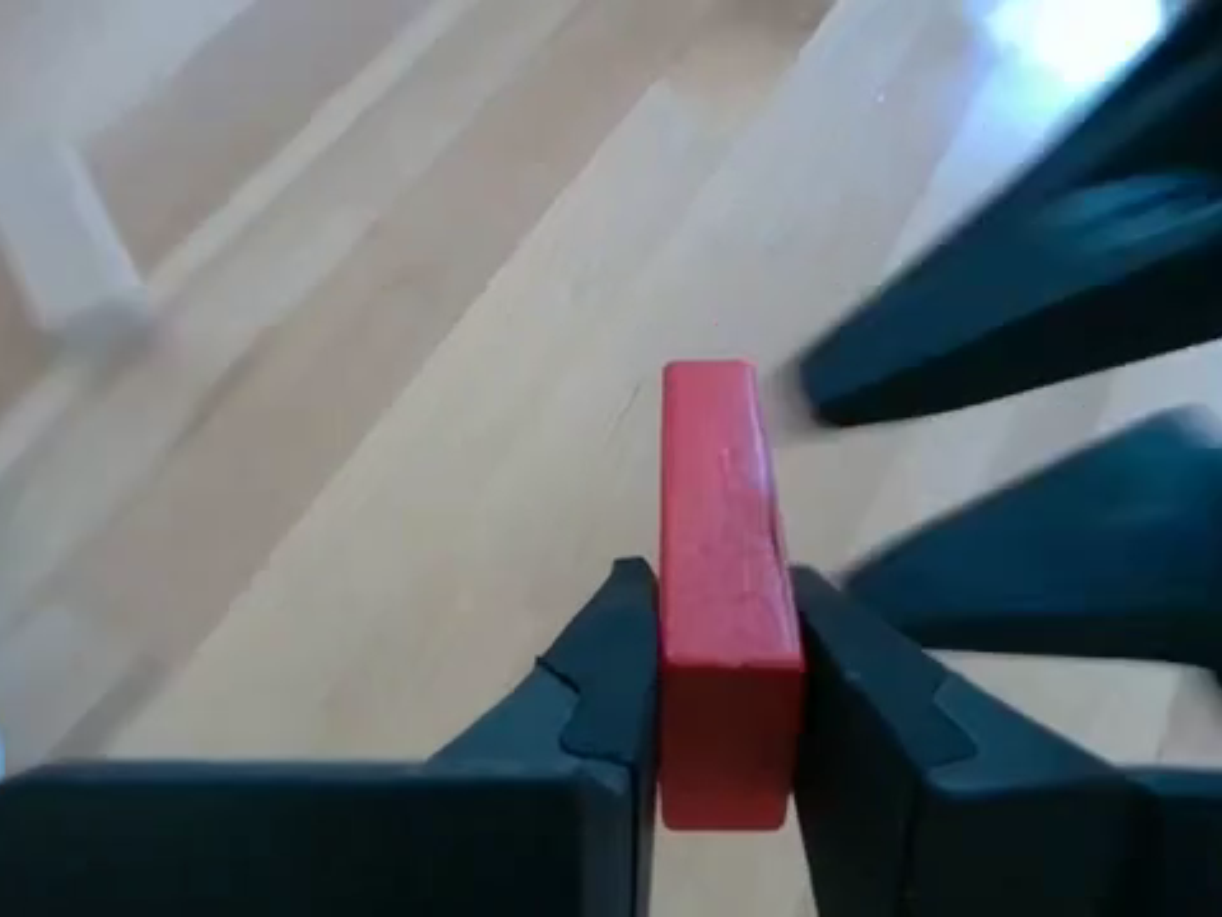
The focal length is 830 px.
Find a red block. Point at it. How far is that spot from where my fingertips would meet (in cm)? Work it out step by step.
Where the fingertips would meet: at (720, 612), depth ≈ 11.0 cm
Red block: at (724, 587), depth ≈ 9.0 cm
Ahead = object depth - fingertip depth = 9.0 - 11.0 = -2.0 cm
Right of the fingertips ≈ -0.1 cm
Down from the fingertips ≈ -0.6 cm
Total distance = √(ahead² + right² + down²) = √((-2.0)² + (-0.1)² + (-0.6)²) = 2.1 cm
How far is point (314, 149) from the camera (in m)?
0.325
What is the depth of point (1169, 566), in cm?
11.9
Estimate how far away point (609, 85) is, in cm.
38.2
